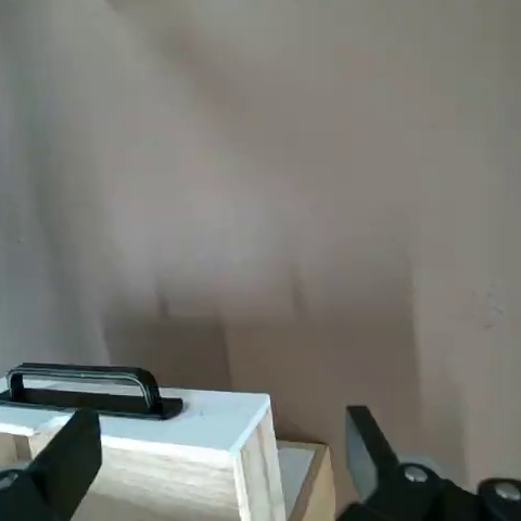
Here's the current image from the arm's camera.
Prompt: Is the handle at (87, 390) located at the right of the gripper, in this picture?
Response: no

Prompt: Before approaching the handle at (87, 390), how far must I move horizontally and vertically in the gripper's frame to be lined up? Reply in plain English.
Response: It's 13.8 centimetres left and 8.5 centimetres down.

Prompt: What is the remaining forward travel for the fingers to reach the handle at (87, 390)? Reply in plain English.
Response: Close to 21.1 centimetres.

